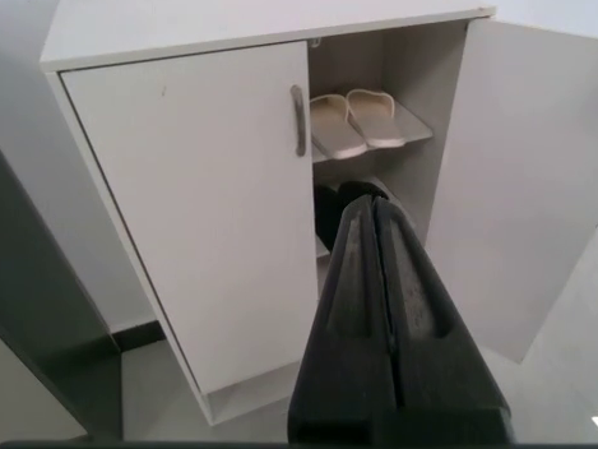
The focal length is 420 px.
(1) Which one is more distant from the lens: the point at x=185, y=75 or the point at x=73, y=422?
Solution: point at x=73, y=422
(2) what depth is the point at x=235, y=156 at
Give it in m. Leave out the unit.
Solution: 0.549
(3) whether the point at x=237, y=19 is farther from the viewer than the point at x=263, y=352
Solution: No.
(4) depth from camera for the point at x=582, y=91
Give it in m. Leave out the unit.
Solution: 0.521
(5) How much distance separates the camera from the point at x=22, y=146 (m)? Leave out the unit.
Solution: 0.733
